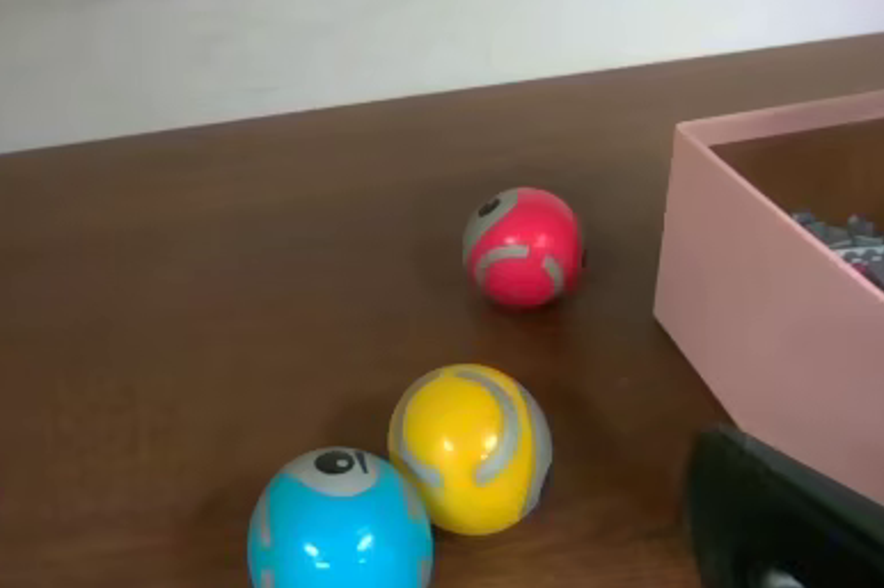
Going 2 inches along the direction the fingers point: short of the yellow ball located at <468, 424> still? Yes.
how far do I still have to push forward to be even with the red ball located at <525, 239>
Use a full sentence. Only counting the approach direction, the red ball located at <525, 239> is forward of the fingertip plane by 9.3 inches.
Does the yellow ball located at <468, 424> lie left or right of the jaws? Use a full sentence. Relative to my fingers, the yellow ball located at <468, 424> is on my right.
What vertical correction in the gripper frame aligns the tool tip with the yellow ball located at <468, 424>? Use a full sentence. In the tool frame, the vertical correction needed to align with the yellow ball located at <468, 424> is 4.1 inches down.
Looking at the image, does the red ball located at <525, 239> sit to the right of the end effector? Yes.
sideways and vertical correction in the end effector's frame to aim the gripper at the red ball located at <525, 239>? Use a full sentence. The in-plane displacement from the gripper axis to the red ball located at <525, 239> amounts to 3.5 inches right and 3.8 inches down.
